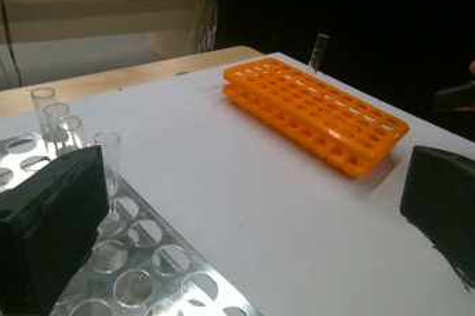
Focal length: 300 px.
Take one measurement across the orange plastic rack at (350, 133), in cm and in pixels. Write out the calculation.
True size ≈ 24.1 cm
Edge pixels: (231, 68), (387, 154)
Size in pixels = √((387 − 231)² + (154 − 68)²) = 178 px
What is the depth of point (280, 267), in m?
0.254
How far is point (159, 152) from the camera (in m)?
0.347
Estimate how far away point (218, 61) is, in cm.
63.8
